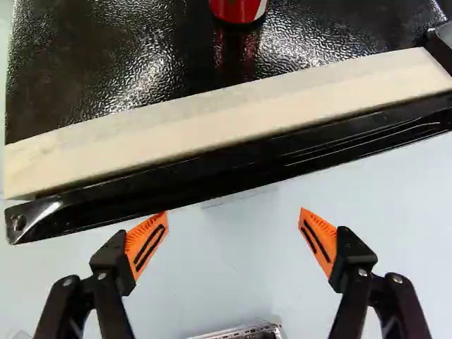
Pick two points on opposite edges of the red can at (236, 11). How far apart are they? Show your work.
True size: about 5.1 cm
Endpoints: (212, 11), (265, 11)
Size in the image = 265 - 212 = 53 px
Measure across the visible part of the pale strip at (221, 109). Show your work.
True size: about 5.0 cm
Endpoints: (216, 90), (230, 143)
Size in the image = sqrt((230 - 216)^2 + (143 - 90)^2) = 55 px
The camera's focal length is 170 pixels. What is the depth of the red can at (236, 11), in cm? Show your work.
Distance from the camera = focal length * true size / size in the image = 170 * 5.1 / 53 = 16.4 cm
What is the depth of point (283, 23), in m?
0.163
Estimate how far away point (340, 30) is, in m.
0.162
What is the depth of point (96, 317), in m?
0.816
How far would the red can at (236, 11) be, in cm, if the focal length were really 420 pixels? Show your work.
Distance from the camera = focal length * true size / size in the image = 420 * 5.1 / 53 = 40.4 cm
